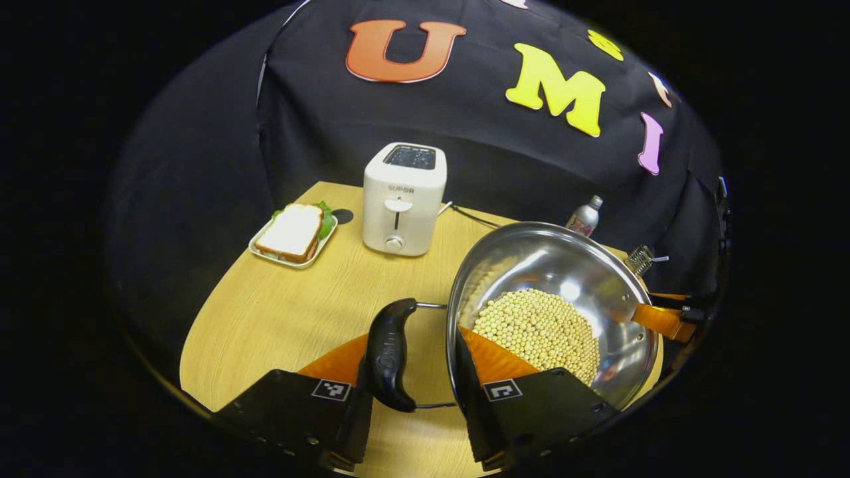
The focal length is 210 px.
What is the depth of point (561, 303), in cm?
19.7
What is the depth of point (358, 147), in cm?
49.1
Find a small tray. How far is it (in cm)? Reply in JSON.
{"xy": [257, 253], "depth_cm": 26.7}
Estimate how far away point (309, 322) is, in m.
0.226
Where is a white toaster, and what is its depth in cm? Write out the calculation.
Pixel: (406, 170)
Edges: (364, 193), (441, 204)
Size in the image = √((441 - 364)² + (204 - 193)²) = 78 px
Physical size ≈ 10.7 cm
Distance from the camera = focal length · physical size / size in the image = 210 · 10.7 / 78 = 28.8 cm
